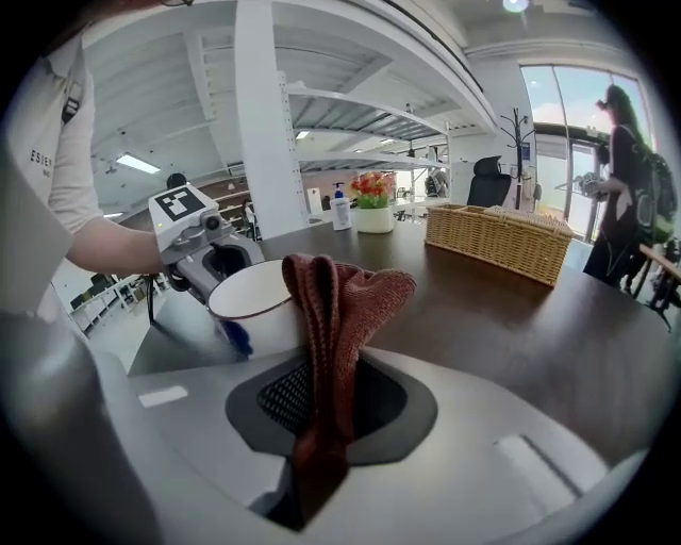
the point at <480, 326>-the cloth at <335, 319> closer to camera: the cloth at <335, 319>
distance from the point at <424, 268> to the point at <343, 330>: 25 centimetres
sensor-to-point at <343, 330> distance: 9 centimetres
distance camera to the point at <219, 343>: 17 centimetres
